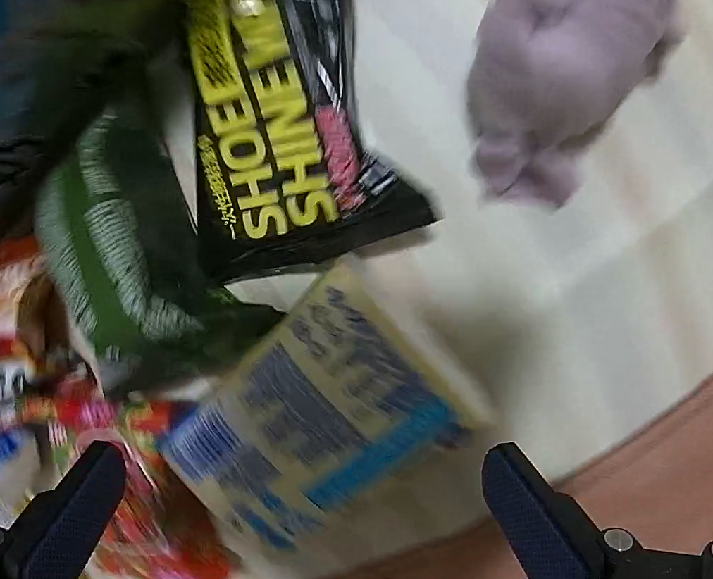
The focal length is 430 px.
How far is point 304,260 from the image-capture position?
0.16 m

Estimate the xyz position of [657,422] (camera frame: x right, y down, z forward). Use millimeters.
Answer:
(145, 59, 163)

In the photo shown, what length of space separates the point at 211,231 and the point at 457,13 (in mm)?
135

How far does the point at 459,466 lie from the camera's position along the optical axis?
0.18 metres

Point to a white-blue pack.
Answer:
(342,422)

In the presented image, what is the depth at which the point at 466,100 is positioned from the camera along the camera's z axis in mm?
156

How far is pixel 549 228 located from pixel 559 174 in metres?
0.02

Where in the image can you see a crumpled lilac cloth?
(567, 55)

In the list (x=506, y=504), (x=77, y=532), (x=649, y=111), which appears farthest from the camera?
(x=649, y=111)

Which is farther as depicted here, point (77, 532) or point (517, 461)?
point (517, 461)

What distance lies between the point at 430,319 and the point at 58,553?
14.9 centimetres

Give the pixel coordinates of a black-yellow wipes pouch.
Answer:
(285, 126)

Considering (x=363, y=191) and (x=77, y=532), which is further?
(x=363, y=191)

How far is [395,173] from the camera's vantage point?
5.92 inches

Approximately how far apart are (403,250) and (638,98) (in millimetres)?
126

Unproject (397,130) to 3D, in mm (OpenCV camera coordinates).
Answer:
(17, -62, 162)

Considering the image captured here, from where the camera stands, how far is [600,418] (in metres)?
0.17

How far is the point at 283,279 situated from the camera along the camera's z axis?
17.4 cm

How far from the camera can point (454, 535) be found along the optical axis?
0.610ft

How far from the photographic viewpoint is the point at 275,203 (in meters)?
0.15
